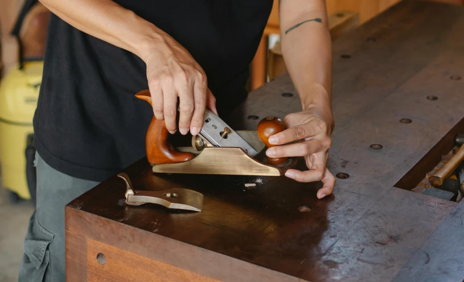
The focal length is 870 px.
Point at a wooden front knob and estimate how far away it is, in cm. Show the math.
Pixel: (270, 130)
Endpoints: (269, 116), (275, 164)
Size in pixels = sqrt((275 - 269)**2 + (164 - 116)**2) = 48 px
Real size ~ 6.9 cm
Depth = focal length * real size / size in pixels = 870 * 6.9 / 48 = 125.1 cm
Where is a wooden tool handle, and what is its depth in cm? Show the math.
Pixel: (160, 140)
Endpoints: (138, 92), (171, 163)
Size in pixels = sqrt((171 - 138)**2 + (163 - 92)**2) = 78 px
Real size ~ 11.6 cm
Depth = focal length * real size / size in pixels = 870 * 11.6 / 78 = 129.4 cm
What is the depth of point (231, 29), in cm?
143.2
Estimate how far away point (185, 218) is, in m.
1.201
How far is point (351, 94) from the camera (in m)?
1.651
